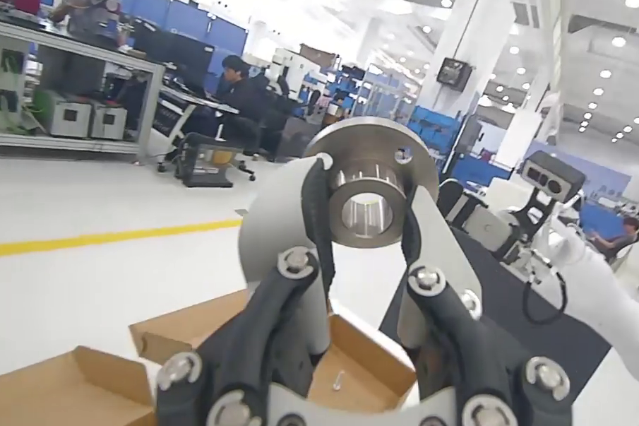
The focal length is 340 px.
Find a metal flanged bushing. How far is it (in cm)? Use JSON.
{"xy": [380, 159], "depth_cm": 13.5}
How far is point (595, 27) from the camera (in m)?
6.78
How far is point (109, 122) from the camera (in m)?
2.73
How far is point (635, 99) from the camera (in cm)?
705.9
